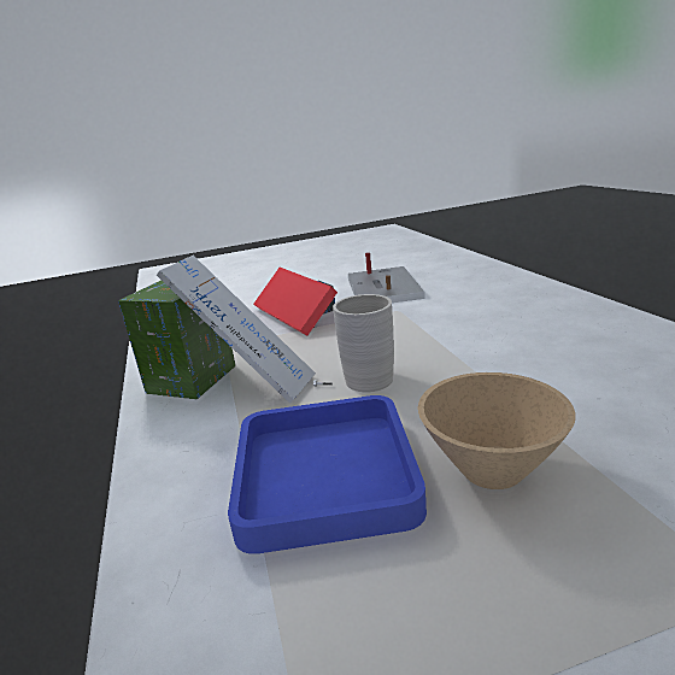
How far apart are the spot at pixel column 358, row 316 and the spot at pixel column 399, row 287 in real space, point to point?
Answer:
roughly 32.9 centimetres
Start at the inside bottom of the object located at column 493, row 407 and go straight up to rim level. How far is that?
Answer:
roughly 5.1 centimetres
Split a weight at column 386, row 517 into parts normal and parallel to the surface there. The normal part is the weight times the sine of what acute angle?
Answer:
roughly 0 deg
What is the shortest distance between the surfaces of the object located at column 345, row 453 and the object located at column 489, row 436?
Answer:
roughly 2.0 centimetres
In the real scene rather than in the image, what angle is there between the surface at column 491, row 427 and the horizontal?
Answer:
roughly 58 deg
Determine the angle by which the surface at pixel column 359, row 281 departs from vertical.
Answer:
roughly 89 deg
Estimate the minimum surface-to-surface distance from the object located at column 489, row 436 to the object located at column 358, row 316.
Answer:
roughly 10.4 centimetres
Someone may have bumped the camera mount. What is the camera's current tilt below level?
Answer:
roughly 23 deg
